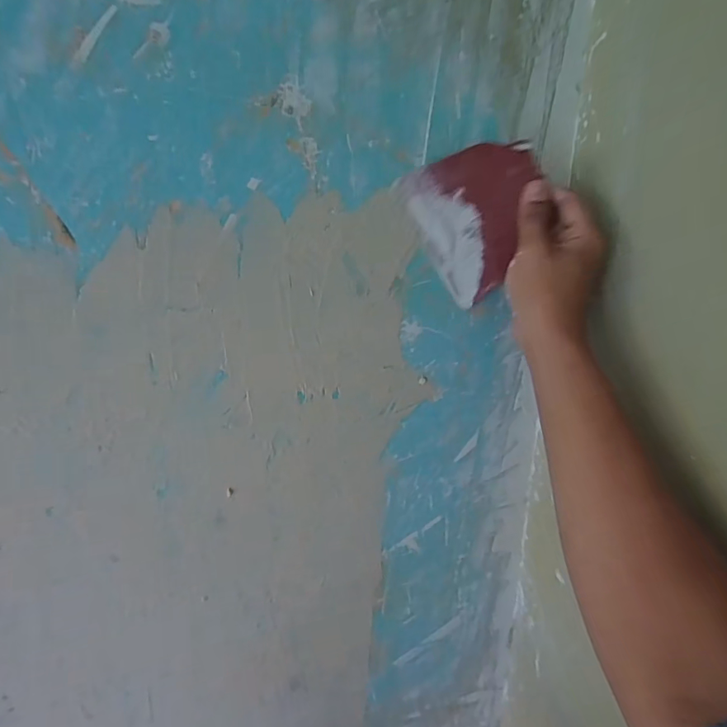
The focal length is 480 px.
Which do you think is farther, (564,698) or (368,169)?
(564,698)

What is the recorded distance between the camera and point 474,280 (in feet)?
1.341

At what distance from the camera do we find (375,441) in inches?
16.63

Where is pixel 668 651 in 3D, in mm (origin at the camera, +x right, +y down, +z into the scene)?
(181, 171, 283)

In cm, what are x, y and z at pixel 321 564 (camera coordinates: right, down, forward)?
(-3.8, 18.1, 42.9)

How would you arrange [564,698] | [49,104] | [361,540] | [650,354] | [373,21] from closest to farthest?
[49,104] < [373,21] < [650,354] < [361,540] < [564,698]

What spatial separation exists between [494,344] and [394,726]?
428 millimetres

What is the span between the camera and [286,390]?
1.241ft

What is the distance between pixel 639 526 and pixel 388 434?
7.86 inches

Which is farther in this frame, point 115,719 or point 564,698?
point 564,698

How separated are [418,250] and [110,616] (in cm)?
37.5

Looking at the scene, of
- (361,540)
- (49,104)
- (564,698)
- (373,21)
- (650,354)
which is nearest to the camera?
(49,104)

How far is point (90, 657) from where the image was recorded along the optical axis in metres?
0.369

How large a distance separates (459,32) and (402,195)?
126mm

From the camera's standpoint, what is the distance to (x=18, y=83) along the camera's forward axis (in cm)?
26.9

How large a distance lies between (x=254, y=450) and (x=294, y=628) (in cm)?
18.6

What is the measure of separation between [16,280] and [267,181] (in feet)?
0.554

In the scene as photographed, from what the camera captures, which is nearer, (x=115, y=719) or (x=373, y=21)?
(x=373, y=21)

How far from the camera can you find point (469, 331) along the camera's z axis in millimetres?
429

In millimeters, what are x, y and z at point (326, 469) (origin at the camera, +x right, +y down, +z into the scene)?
(-32, 91, 409)

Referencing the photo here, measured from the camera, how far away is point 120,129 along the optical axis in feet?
0.962

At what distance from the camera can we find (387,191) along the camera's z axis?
36.8cm

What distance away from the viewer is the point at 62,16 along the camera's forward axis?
26.9cm
